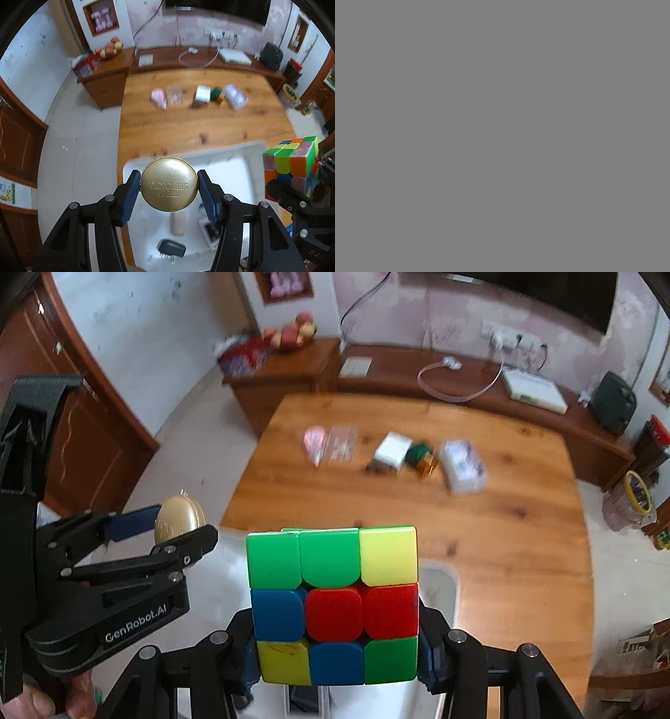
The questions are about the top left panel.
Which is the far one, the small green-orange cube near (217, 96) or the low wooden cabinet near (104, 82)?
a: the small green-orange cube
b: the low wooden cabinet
b

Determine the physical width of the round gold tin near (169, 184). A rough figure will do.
0.05 m.

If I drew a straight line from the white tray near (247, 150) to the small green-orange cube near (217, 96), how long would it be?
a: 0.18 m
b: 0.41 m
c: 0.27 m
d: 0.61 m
a

